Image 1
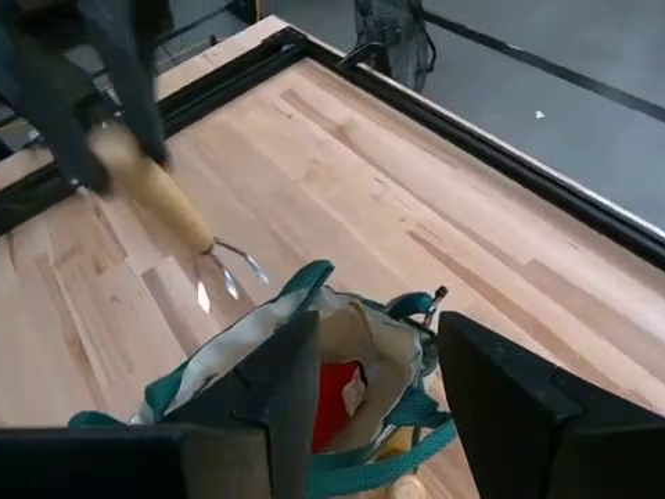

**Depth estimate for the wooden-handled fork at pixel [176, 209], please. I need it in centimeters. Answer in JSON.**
{"value_cm": 19.2}

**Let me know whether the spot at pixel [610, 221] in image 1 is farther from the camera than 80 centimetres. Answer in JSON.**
{"value": false}

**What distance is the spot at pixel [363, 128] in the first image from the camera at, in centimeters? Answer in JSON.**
{"value_cm": 62.9}

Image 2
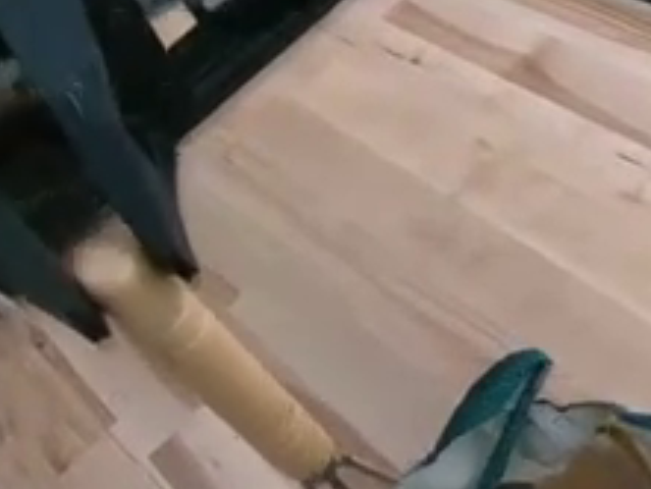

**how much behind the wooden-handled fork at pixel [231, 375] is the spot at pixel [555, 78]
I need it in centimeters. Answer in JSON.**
{"value_cm": 35.2}

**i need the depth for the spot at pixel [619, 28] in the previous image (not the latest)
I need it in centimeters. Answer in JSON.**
{"value_cm": 200.6}

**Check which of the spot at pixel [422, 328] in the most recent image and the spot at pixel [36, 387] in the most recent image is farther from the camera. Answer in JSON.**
{"value": "spot at pixel [36, 387] in the most recent image"}

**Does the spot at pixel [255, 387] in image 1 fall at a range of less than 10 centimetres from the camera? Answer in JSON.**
{"value": true}

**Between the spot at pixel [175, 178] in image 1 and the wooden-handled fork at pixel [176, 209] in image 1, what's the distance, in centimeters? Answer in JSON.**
{"value_cm": 48.8}

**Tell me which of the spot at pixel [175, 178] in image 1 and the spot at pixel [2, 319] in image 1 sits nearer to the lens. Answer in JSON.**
{"value": "spot at pixel [2, 319] in image 1"}

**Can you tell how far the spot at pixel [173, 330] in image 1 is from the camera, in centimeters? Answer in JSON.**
{"value_cm": 49.1}

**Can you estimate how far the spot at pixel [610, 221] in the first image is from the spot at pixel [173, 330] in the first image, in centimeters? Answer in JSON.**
{"value_cm": 47.3}

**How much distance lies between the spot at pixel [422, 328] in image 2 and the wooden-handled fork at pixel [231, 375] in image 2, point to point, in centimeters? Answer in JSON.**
{"value_cm": 28.6}

